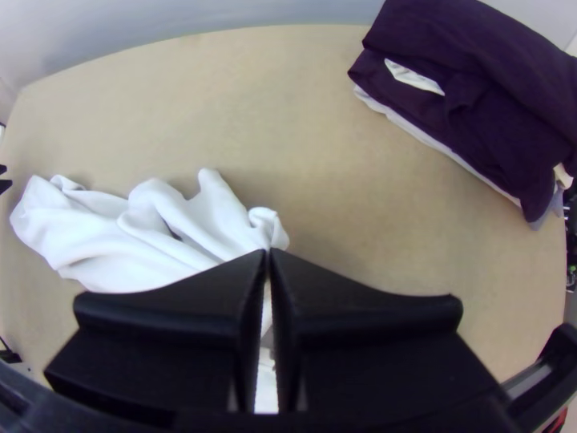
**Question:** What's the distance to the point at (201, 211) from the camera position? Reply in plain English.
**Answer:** The point at (201, 211) sits 258mm from the camera.

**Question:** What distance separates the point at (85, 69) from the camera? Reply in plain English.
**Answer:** The depth of the point at (85, 69) is 400mm.

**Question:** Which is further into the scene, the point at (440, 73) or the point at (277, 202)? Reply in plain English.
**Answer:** Seen from the camera, of the point at (440, 73) and the point at (277, 202) the further one is the point at (277, 202).

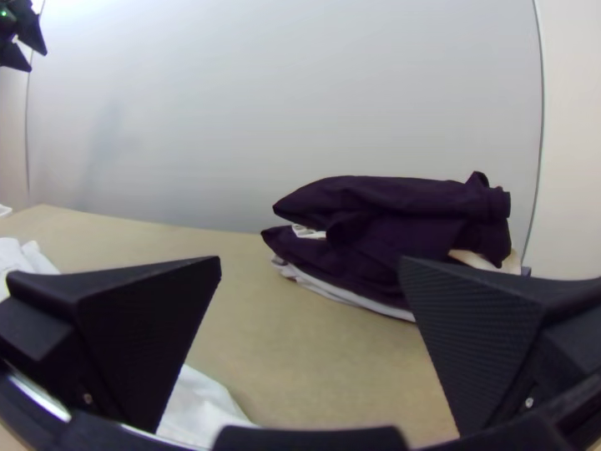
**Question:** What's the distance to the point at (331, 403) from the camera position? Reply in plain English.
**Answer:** The point at (331, 403) sits 208mm from the camera.

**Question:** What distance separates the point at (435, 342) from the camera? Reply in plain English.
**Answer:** The depth of the point at (435, 342) is 79mm.

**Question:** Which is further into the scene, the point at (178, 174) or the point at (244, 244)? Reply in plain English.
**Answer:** Seen from the camera, of the point at (178, 174) and the point at (244, 244) the further one is the point at (178, 174).

